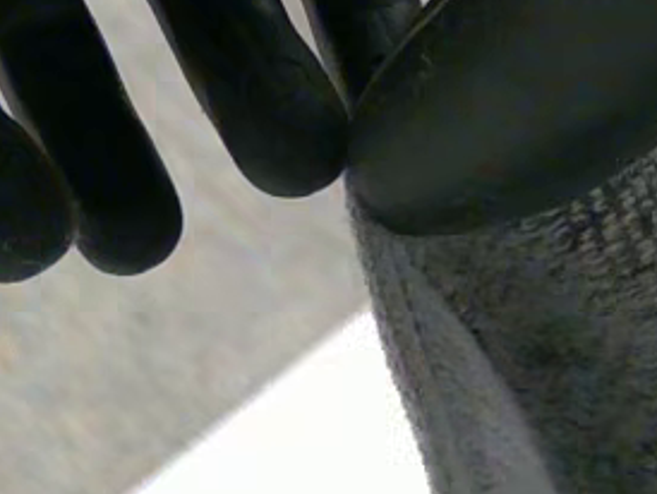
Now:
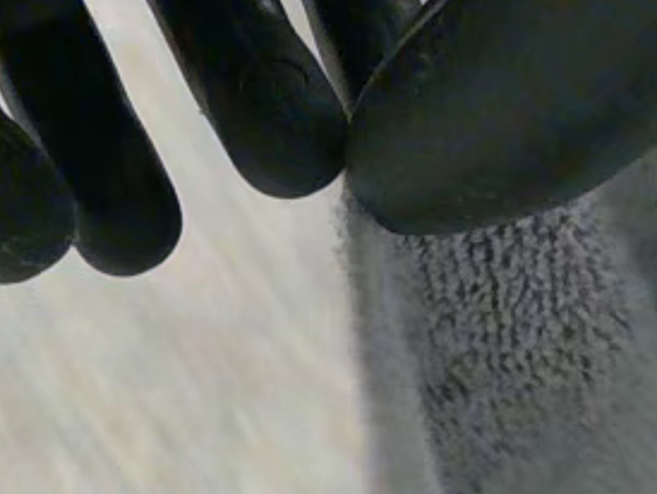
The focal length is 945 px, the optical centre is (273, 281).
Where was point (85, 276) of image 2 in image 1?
out of view
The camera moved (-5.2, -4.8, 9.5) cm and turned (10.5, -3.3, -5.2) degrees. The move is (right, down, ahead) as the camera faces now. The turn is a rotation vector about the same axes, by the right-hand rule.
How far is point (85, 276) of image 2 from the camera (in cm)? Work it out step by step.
Match in image 1: out of view, so can't triangulate
Depth ≈ 57.4 cm
